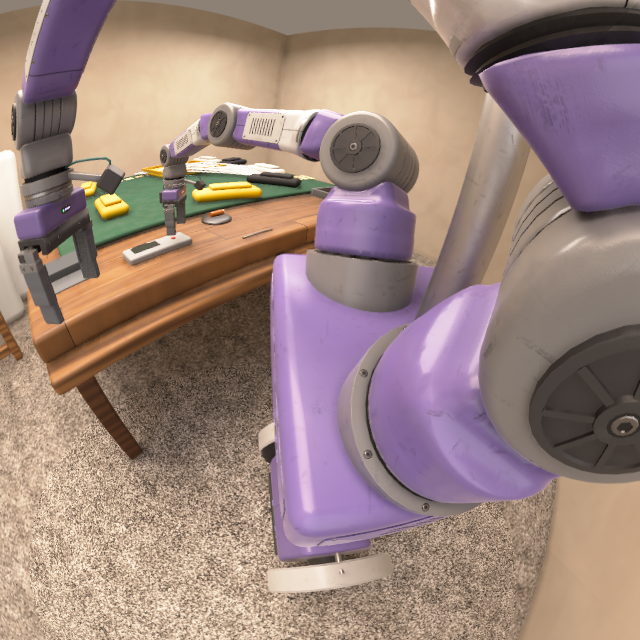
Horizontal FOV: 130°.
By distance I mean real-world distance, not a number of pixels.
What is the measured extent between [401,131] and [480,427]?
3.35 meters

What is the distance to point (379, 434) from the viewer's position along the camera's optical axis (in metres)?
0.15

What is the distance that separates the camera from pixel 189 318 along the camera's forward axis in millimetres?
706

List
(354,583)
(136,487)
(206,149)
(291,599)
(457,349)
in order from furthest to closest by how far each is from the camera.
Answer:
(206,149) → (136,487) → (291,599) → (354,583) → (457,349)

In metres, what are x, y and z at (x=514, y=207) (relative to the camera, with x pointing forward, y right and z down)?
(2.212, 1.970, -1.140)

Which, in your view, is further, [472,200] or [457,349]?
[472,200]

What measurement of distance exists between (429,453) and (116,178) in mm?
344

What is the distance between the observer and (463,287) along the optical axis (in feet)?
0.81

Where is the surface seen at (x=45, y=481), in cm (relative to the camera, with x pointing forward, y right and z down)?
(64.0, -118.0, 69.4)

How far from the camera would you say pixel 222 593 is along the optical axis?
0.57 m

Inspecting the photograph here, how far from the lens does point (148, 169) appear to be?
63.82 inches

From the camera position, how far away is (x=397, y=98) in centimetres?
235.7

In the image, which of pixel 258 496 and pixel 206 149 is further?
pixel 206 149

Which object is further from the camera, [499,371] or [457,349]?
[457,349]

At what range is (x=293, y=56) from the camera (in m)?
2.67

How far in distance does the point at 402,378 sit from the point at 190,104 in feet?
11.98

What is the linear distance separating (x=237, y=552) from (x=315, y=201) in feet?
5.38

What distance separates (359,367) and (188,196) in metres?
1.37

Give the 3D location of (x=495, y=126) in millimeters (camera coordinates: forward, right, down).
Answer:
(161, 145, -160)

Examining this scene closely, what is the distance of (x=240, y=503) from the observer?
86.7cm

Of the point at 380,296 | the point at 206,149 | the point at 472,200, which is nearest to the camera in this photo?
the point at 472,200

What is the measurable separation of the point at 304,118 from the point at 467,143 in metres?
2.85

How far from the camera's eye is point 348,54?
232.4cm
